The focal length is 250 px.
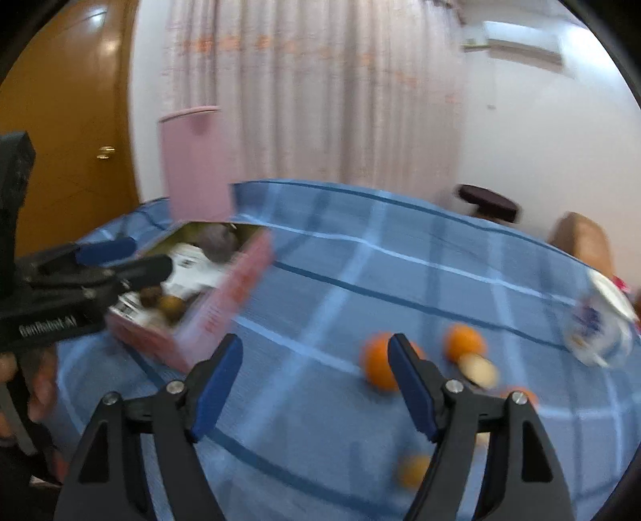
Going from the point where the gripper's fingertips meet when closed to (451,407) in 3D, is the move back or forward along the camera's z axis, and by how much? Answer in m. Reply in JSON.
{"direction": "back", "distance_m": 0.065}

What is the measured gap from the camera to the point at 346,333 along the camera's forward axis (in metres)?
0.226

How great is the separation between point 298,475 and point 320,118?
1.357 metres

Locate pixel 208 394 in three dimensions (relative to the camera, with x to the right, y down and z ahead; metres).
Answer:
(-0.036, 0.041, 0.072)

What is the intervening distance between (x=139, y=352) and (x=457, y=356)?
0.301m

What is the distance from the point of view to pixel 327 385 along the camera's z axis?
181 millimetres

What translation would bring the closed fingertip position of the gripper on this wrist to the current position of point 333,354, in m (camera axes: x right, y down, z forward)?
(0.017, 0.034, 0.077)

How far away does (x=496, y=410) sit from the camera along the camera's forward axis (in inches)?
2.30

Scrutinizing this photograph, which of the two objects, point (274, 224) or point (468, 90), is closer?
point (274, 224)

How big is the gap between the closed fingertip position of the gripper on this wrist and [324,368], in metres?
0.078

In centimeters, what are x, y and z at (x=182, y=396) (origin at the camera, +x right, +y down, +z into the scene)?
(-4.4, 4.1, 6.6)

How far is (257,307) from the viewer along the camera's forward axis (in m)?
0.256

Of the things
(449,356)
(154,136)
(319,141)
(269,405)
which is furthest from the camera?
(319,141)

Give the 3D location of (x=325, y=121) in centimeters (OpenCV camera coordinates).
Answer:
(6.5, -82.2, 113.7)

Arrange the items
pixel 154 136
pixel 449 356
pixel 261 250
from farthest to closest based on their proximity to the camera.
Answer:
pixel 154 136, pixel 261 250, pixel 449 356

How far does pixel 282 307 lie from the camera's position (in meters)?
0.256

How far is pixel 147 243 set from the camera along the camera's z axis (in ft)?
1.226

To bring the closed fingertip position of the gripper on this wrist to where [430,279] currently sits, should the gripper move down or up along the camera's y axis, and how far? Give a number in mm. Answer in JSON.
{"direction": "up", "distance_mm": 29}

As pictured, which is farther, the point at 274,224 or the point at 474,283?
the point at 274,224

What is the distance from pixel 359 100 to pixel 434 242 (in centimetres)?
121.2

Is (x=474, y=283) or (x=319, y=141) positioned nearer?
(x=474, y=283)

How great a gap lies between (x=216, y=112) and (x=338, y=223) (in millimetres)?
298

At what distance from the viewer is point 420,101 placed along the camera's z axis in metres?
1.419

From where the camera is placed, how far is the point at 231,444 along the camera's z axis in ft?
0.440

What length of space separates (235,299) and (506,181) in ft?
8.574

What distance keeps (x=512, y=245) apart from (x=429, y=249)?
158 mm

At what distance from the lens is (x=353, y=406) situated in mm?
165
